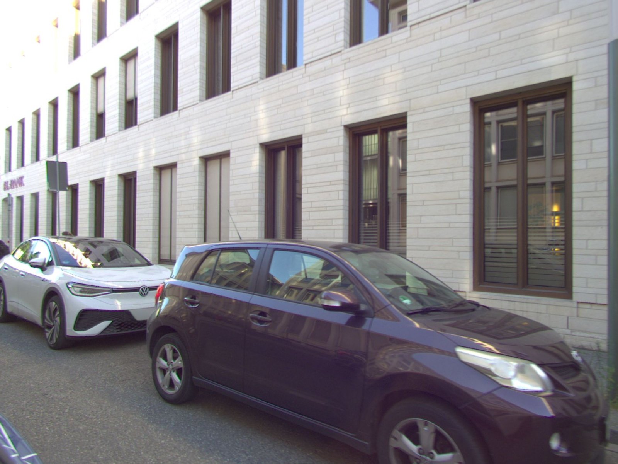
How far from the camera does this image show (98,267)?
593 cm

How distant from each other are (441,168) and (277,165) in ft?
14.1

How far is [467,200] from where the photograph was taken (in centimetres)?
611

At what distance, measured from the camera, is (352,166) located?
7.72 metres

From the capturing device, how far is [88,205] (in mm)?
15057

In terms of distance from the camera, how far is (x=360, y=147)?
7880 millimetres

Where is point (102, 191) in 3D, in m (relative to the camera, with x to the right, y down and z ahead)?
(-8.04, -1.54, 14.85)

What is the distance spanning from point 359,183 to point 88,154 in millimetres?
12344

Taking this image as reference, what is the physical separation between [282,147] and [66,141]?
41.2ft

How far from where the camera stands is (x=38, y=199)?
734 inches

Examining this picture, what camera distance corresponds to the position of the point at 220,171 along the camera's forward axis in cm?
1032

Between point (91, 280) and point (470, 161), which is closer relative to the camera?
point (91, 280)

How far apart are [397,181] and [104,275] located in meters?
9.66

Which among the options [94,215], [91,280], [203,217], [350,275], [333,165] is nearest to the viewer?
[350,275]

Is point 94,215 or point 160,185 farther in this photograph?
point 94,215

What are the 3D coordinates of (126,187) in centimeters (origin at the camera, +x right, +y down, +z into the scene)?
(-655, -155, 1373)

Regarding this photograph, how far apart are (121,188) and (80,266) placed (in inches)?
352

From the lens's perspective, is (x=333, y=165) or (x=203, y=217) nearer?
(x=333, y=165)

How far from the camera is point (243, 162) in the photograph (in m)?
9.40

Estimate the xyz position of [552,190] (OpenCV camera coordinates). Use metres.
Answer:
(6.65, -1.10, 10.61)

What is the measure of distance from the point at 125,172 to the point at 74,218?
218 inches

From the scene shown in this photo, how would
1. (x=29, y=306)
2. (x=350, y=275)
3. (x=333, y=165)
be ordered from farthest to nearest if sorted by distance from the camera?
(x=333, y=165) > (x=29, y=306) > (x=350, y=275)

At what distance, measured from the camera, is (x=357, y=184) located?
7.75 m
